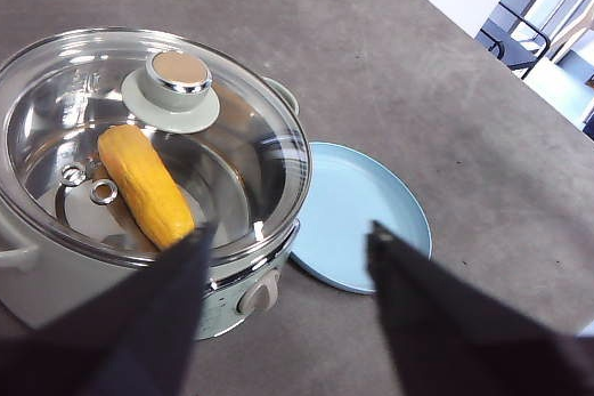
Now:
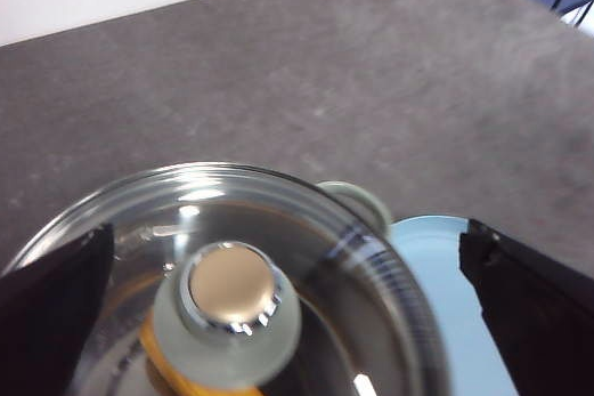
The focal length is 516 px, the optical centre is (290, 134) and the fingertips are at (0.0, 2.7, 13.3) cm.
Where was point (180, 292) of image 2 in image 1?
[146, 66]
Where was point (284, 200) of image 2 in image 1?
[221, 75]
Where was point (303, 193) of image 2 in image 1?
[239, 74]
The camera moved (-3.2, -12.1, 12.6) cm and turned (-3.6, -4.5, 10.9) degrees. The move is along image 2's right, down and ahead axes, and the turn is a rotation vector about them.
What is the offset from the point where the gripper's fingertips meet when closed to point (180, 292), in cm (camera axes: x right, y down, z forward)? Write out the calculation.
In image 1: (146, 66)
Lens distortion: small
Corrected for the turn = (146, 66) rotated by (3.6, 4.5, -10.9) degrees = (174, 59)
Disparity in y = 59 − 292 = -233 px
Pixels from centre = 59 − 134 = -75 px
Depth = (focal length × move down − pixels from centre × move ahead) ÷ disparity = (516 × (-12.1) − (-75) × 12.6) ÷ (-233) = (-6243.6 − (-945)) ÷ (-233) = -5298.6 ÷ (-233) = 22.7 cm
Right of the camera = (x − centre x) × depth ÷ focal length = (180 − 290) × 22.7 ÷ 516 = -4.8 cm
Down from the camera = (y − centre y) × depth ÷ focal length = (292 − 134) × 22.7 ÷ 516 = 7.0 cm
Offset = (right, down, depth) − fingertips = (-4.8, 7.0, 22.7) − (0.0, 2.7, 13.3) = (-4.8, 4.3, 9.4) cm
If I closed now, would that point be between the fingertips? no
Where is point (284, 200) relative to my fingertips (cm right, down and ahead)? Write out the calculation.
In image 1: (221, 75)
Lens distortion: small
Corrected for the turn = (221, 75) rotated by (3.6, 4.5, -10.9) degrees = (248, 53)
Disparity in y = 53 − 200 = -147 px
Pixels from centre = 53 − 134 = -81 px
Depth = (focal length × move down − pixels from centre × move ahead) ÷ disparity = (516 × (-12.1) − (-81) × 12.6) ÷ (-147) = (-6243.6 − (-1020.6)) ÷ (-147) = -5223 ÷ (-147) = 35.5 cm
Right of the camera = (x − centre x) × depth ÷ focal length = (284 − 290) × 35.5 ÷ 516 = -0.4 cm
Down from the camera = (y − centre y) × depth ÷ focal length = (200 − 134) × 35.5 ÷ 516 = 4.5 cm
Offset = (right, down, depth) − fingertips = (-0.4, 4.5, 35.5) − (0.0, 2.7, 13.3) = (-0.4, 1.8, 22.2) cm
If I closed now, would that point be between the fingertips? no
